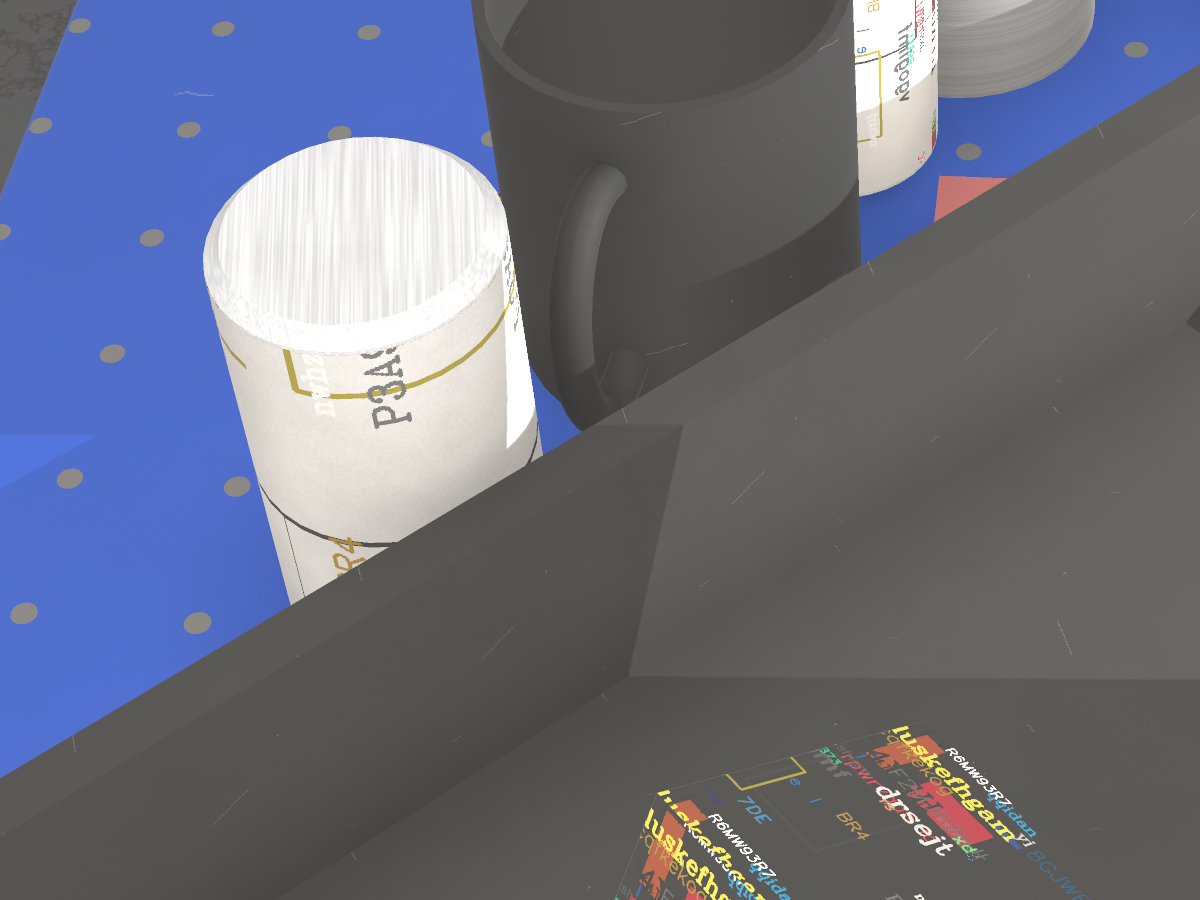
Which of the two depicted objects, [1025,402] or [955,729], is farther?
[1025,402]

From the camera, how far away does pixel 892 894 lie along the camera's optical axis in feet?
1.808

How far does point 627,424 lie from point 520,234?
0.300 feet

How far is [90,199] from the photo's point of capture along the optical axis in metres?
0.828

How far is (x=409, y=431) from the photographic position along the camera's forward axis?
0.633 metres

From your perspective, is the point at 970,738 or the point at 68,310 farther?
the point at 68,310

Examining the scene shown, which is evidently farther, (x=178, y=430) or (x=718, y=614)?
(x=178, y=430)

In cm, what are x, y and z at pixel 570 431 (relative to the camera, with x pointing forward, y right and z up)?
(75.3, -0.8, 0.5)

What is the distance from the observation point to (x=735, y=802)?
1.838 feet

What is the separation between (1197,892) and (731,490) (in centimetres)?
13.7

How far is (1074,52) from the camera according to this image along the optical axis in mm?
831

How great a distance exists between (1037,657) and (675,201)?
0.136 meters

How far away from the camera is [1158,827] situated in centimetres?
65.4

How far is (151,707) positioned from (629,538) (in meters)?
0.117

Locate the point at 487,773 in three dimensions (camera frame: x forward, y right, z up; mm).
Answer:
(680, -26, -74)

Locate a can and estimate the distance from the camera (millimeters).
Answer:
(370, 345), 613 millimeters

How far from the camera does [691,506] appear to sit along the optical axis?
670 millimetres

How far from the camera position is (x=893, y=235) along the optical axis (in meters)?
0.790
